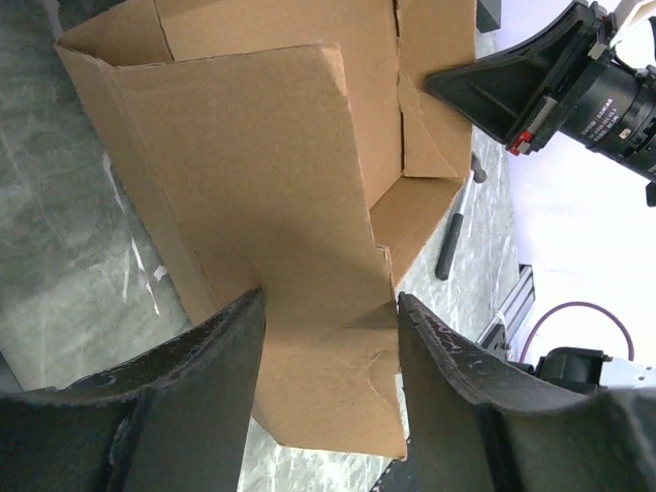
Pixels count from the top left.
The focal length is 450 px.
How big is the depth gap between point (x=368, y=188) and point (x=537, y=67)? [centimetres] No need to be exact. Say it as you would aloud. Six centimetres
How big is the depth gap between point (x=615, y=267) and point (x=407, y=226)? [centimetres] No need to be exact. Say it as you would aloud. Thirty-three centimetres
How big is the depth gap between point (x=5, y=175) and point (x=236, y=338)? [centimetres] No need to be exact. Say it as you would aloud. Eight centimetres
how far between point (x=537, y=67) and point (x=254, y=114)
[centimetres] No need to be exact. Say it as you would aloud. Twenty-seven centimetres
